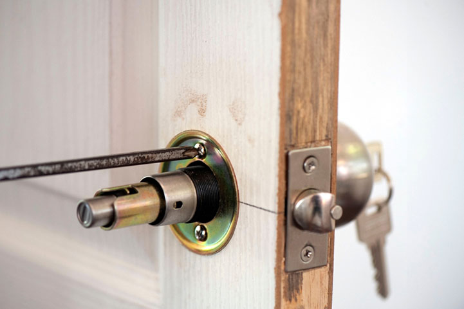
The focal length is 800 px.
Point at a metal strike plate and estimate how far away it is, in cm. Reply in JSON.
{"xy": [294, 189], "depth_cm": 36.6}
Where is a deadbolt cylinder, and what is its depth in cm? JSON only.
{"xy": [154, 201], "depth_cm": 37.9}
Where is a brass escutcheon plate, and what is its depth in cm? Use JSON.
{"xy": [226, 194], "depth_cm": 39.6}
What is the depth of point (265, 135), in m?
0.37
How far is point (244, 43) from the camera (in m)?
0.38
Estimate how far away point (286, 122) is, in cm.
35.9
